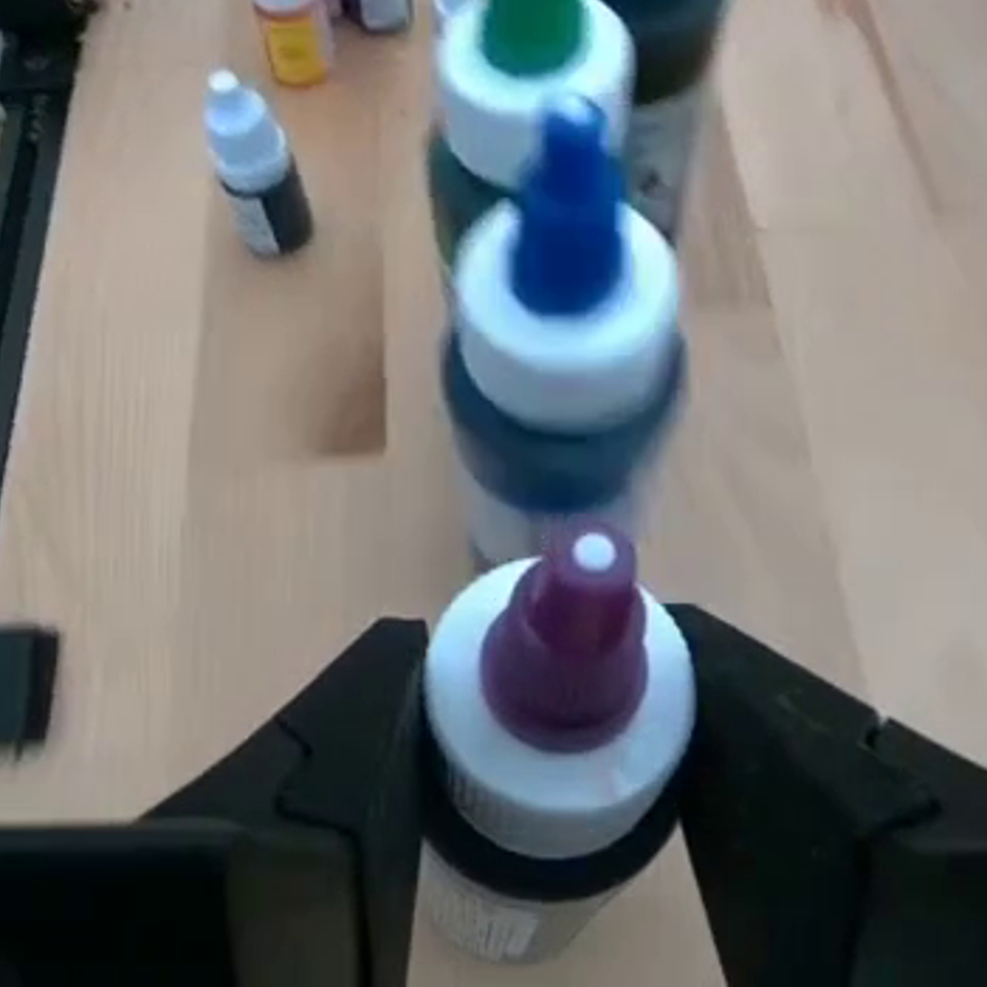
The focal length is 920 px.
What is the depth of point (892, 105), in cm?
24.7
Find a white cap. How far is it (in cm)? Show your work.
Pixel: (492, 102)
Endpoints: (441, 96), (630, 85)
Size in the image = sqrt((630 - 441)^2 + (96 - 85)^2) = 189 px
True size: about 2.7 cm
Distance = focal length * true size / size in the image = 920 * 2.7 / 189 = 13.1 cm
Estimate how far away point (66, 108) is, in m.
0.271
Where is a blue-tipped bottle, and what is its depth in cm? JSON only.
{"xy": [559, 365], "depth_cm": 11.5}
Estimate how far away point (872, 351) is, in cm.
21.5
